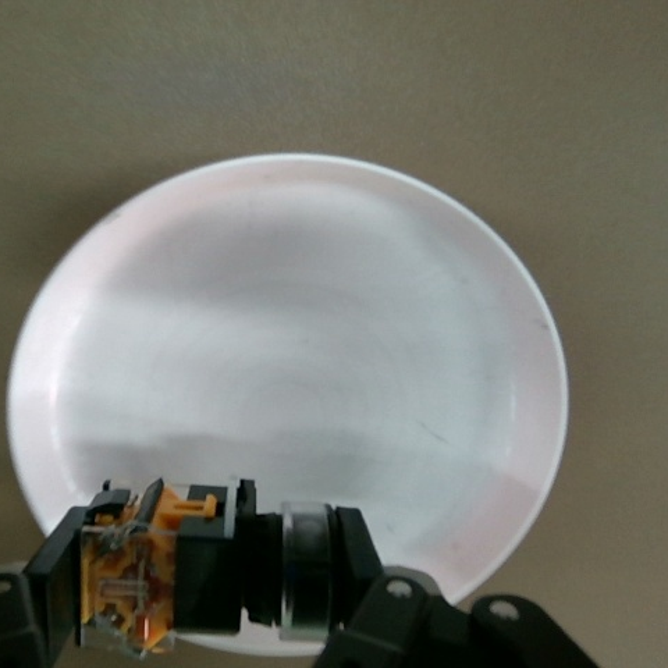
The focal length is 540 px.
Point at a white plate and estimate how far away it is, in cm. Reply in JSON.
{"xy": [308, 326], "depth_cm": 18.8}
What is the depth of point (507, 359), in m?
0.182
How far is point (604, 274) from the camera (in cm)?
18.3
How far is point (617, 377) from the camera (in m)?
0.195
